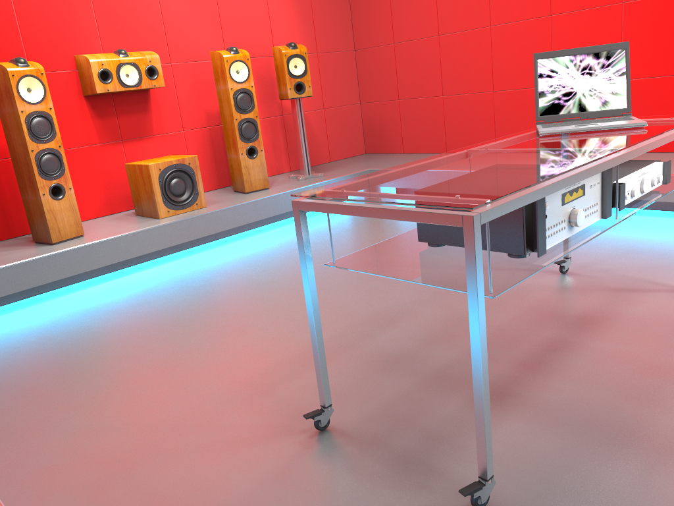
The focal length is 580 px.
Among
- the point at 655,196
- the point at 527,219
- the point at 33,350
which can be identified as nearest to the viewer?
the point at 527,219

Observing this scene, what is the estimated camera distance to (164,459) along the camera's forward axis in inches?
64.6

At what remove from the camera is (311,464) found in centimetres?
154

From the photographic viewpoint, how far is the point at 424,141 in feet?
17.6

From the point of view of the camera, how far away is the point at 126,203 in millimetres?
4263

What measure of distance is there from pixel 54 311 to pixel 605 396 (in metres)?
2.61

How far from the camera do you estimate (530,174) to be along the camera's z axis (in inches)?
54.7

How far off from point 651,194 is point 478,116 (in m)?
3.13

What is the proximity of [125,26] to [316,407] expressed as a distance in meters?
3.41

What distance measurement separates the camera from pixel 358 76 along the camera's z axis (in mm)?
5728

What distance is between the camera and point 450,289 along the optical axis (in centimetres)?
131

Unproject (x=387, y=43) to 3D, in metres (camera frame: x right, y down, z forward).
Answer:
(0.46, -1.93, 5.37)

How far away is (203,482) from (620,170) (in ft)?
5.22

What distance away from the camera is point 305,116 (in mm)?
5336

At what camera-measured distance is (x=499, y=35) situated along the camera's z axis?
4.58m

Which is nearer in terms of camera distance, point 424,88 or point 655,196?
point 655,196

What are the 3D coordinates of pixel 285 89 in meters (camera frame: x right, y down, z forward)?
(-0.40, -1.28, 4.56)

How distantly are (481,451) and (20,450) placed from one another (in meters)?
1.38

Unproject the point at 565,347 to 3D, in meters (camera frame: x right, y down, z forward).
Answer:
(0.78, 0.32, 1.99)

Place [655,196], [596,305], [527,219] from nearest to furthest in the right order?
[527,219], [655,196], [596,305]

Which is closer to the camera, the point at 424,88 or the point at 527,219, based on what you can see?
the point at 527,219

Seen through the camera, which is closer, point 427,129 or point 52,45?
point 52,45

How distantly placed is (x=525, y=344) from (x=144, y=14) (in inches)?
141
